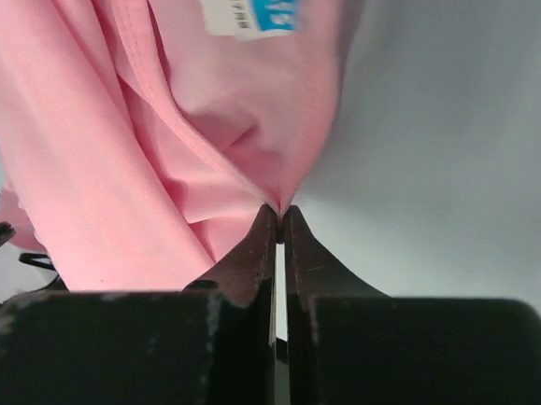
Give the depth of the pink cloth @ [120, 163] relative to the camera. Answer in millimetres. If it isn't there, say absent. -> 209 millimeters
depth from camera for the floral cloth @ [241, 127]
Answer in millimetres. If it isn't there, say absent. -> absent
